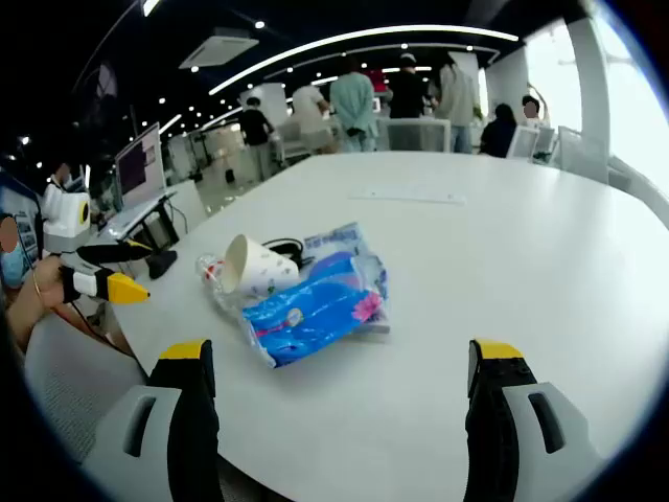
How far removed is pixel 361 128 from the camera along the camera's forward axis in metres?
1.840

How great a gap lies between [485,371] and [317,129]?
2.431 metres

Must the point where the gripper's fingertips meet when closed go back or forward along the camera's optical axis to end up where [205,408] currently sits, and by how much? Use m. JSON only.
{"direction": "back", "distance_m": 0.079}

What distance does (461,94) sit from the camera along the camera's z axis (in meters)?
1.346

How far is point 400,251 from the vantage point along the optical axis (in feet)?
1.124

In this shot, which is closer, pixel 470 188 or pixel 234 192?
pixel 470 188

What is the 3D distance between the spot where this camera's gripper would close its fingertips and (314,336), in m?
0.078

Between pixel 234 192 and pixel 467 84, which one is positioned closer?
pixel 467 84

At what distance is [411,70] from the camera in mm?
1800

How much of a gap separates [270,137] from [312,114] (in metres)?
1.456

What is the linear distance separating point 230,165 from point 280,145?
2000 mm

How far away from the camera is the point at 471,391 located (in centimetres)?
6.3

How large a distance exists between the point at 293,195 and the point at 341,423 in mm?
617

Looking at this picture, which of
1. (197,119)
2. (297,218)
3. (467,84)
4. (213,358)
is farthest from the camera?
(197,119)

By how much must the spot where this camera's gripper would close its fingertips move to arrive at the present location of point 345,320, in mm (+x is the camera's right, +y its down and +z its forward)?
(-5, 16, 79)

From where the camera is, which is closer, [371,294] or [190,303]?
[371,294]

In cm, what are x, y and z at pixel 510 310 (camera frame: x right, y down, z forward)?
(21.1, 7.7, 20.4)

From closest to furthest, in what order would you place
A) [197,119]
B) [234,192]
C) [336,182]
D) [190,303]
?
[190,303], [336,182], [234,192], [197,119]

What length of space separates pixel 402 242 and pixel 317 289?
0.197 metres

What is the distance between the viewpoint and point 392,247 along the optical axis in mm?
355

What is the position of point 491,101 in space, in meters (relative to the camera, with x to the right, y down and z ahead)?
(3.169, -3.017, 3.020)

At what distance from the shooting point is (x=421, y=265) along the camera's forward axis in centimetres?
30.8

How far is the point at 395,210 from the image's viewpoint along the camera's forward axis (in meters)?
0.462

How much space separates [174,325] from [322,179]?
63.9 cm

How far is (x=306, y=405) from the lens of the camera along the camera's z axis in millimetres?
168

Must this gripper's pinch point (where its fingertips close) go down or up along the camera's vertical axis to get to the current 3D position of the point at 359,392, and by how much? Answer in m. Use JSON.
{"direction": "down", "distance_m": 0.079}

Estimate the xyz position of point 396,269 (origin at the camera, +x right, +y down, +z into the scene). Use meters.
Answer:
(0.083, 0.032, 0.311)
